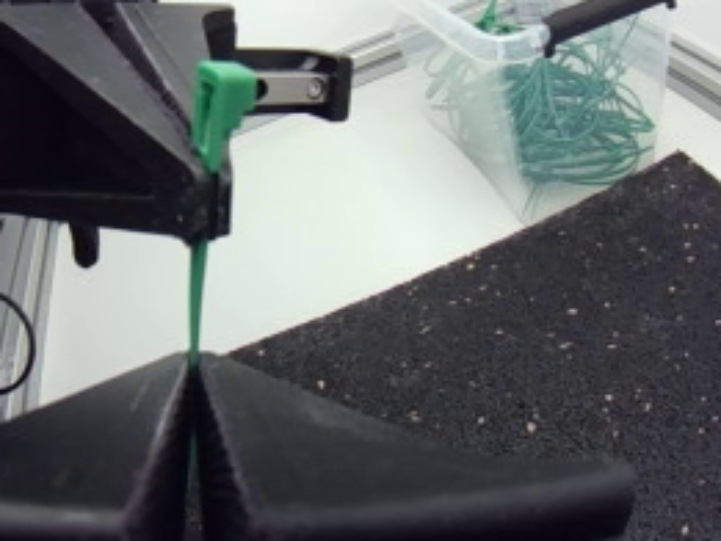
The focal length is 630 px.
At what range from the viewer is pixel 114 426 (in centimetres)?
6.4

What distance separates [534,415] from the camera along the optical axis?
1.200 ft

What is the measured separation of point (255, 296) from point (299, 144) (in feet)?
0.755

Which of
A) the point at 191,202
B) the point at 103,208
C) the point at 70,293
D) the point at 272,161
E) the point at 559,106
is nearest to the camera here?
the point at 191,202

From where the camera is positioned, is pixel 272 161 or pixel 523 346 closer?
pixel 523 346

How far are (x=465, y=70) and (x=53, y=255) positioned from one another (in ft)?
1.559

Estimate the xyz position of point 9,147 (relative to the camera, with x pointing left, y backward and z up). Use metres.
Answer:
(0.076, -0.121, 0.027)

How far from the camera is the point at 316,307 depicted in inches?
19.32

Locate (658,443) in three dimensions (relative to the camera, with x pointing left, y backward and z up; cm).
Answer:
(-17.8, -32.8, -10.1)

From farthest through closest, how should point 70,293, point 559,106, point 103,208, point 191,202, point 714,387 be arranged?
point 70,293 > point 559,106 > point 714,387 > point 103,208 > point 191,202

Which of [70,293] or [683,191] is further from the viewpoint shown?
[70,293]

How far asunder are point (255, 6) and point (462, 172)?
0.323 m

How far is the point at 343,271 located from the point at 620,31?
28.9cm

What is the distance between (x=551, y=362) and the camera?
389 mm

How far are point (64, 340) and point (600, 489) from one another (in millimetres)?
558

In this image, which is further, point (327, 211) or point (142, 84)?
point (327, 211)

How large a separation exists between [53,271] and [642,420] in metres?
0.567

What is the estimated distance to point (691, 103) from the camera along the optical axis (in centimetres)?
55.6

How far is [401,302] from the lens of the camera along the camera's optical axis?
1.506ft

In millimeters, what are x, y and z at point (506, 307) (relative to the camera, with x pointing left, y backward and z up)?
(-103, -430, -27)

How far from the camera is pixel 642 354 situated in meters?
0.373

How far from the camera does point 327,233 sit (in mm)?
555

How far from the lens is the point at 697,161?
0.497 metres
